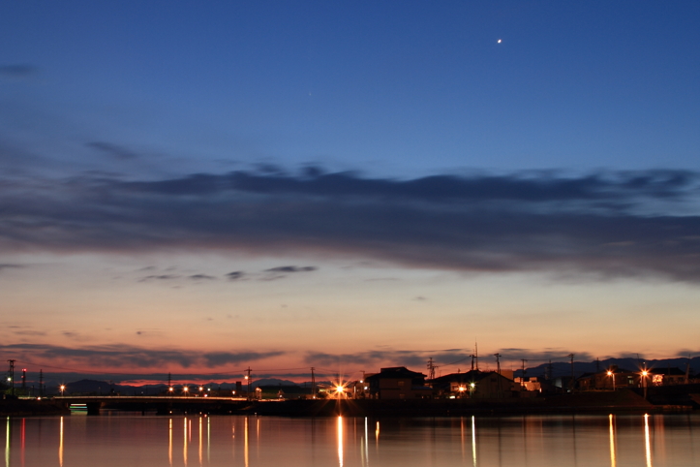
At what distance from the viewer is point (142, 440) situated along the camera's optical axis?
207ft

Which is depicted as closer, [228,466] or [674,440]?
[228,466]

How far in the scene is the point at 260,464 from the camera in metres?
40.0

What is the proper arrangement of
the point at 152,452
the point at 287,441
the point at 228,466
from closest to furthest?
the point at 228,466 < the point at 152,452 < the point at 287,441

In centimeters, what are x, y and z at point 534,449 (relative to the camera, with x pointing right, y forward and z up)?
(1059, 4790, -1240)

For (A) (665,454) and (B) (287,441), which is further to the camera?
(B) (287,441)

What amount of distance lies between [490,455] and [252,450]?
15517 millimetres

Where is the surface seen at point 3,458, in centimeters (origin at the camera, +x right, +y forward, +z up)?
(-1798, 4211, -1169)

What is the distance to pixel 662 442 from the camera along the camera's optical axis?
2111 inches

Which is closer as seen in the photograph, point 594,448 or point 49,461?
point 49,461

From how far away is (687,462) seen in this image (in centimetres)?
3855

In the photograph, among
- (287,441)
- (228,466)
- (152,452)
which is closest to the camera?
(228,466)

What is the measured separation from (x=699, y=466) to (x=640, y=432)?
3150 centimetres

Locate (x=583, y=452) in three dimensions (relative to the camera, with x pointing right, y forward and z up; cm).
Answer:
(1249, 4485, -1179)

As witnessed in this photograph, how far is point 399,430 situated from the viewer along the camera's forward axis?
74.2 meters

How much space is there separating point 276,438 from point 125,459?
23.1 meters

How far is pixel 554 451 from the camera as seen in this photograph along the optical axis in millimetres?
46398

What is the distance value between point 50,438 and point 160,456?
2283 centimetres

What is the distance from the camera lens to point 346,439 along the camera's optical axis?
202ft

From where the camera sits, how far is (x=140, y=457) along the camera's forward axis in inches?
1747

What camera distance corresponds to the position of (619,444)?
171 ft

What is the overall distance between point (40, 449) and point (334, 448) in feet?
60.0

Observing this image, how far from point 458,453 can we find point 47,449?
2537 cm
